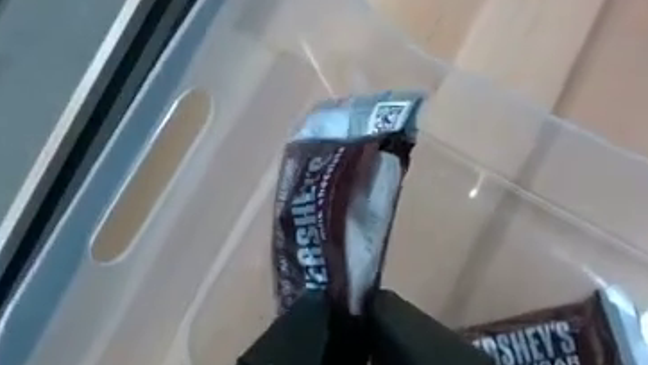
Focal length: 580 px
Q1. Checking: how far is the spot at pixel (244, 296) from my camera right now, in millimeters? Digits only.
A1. 214

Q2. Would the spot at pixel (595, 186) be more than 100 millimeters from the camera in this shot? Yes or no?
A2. Yes.

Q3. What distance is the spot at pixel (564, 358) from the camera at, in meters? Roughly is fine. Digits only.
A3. 0.17

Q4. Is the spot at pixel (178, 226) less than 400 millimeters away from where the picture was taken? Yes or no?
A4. Yes.

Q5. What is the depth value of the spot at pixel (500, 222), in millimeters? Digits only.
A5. 200

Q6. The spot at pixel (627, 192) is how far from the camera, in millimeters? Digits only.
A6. 195

